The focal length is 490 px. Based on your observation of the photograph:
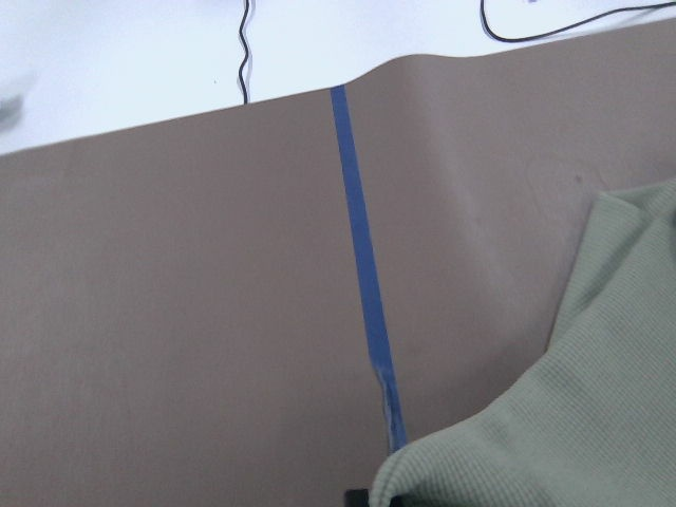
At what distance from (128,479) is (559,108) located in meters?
0.306

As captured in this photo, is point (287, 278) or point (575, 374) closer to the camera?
point (575, 374)

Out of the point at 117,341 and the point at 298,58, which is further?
the point at 298,58

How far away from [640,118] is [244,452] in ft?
0.928

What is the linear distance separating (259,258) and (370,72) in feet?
0.527

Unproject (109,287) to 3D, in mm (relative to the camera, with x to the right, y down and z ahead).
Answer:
(-127, 17, 273)

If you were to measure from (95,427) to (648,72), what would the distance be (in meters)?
0.371

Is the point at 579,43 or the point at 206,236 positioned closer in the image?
the point at 206,236

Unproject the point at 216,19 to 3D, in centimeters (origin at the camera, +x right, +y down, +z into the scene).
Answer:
(-14.8, -28.6, 59.1)

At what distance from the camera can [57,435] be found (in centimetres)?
22.8

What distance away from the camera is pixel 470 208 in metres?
0.268

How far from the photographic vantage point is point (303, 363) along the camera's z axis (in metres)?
0.234

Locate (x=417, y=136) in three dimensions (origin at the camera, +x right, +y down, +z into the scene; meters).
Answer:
(0.049, -0.073, 0.302)

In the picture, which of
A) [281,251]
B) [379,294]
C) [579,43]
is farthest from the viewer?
[579,43]

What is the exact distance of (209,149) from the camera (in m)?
0.322

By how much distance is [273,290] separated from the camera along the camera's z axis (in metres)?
0.258

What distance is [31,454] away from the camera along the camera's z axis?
22.5cm

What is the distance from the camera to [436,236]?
0.262 m

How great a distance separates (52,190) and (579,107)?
1.100 feet

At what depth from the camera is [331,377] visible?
22.8 centimetres

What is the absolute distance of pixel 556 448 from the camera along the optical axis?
194 millimetres

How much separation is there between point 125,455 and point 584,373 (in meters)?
0.204

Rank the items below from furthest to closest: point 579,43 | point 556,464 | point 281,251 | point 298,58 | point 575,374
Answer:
point 298,58
point 579,43
point 281,251
point 575,374
point 556,464
